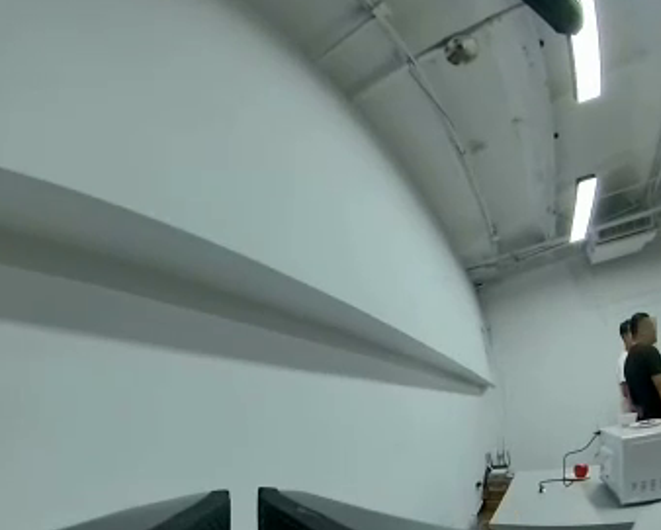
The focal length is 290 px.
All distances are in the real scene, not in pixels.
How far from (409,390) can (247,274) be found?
3.905ft

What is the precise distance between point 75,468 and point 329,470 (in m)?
0.680

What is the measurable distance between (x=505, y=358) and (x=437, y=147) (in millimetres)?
3248

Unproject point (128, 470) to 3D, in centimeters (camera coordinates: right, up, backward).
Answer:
(-30.6, -31.5, -31.1)

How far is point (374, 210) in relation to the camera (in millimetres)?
1316

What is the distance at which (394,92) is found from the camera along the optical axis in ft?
6.513

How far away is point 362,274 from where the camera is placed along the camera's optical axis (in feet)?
3.074

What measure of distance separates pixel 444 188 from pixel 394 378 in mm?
2128

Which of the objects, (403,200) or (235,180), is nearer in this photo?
(235,180)

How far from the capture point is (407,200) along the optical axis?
2.098 metres

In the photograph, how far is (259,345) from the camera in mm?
673

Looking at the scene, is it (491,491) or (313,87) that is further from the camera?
(491,491)

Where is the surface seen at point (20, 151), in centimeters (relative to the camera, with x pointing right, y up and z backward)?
(-36.0, 17.7, -24.7)

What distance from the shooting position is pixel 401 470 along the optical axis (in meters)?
1.121

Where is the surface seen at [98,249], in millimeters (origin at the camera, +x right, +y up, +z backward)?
(-381, 49, -410)

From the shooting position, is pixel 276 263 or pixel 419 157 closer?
pixel 276 263

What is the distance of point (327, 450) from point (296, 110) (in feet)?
3.663

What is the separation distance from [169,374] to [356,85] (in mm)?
2012

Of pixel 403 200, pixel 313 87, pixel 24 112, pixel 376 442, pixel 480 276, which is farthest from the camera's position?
pixel 480 276

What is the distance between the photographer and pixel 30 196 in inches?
10.72

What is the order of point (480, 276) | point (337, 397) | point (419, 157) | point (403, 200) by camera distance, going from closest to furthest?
1. point (337, 397)
2. point (403, 200)
3. point (419, 157)
4. point (480, 276)

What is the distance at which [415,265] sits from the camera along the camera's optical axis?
1.601 metres

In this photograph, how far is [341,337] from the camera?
3.327ft
